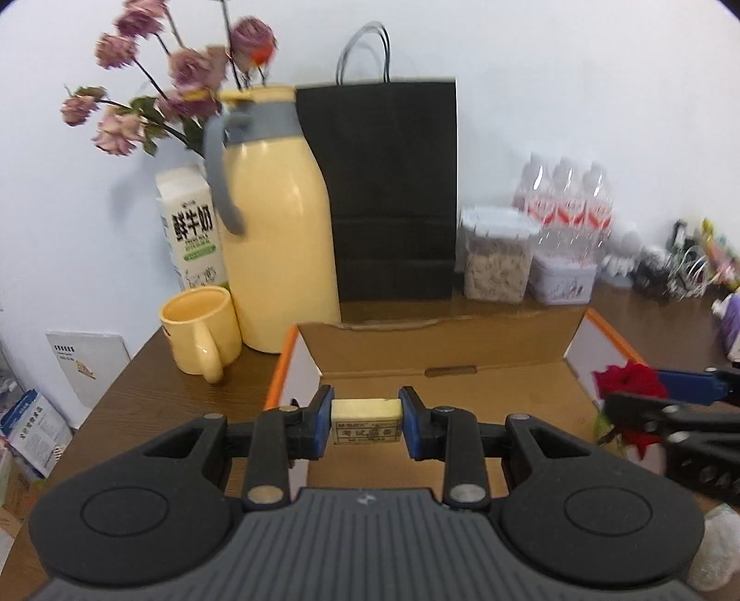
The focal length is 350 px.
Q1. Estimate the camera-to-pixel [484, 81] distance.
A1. roughly 46.4 cm

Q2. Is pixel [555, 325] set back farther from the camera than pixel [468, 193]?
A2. no

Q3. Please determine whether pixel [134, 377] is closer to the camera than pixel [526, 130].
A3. yes

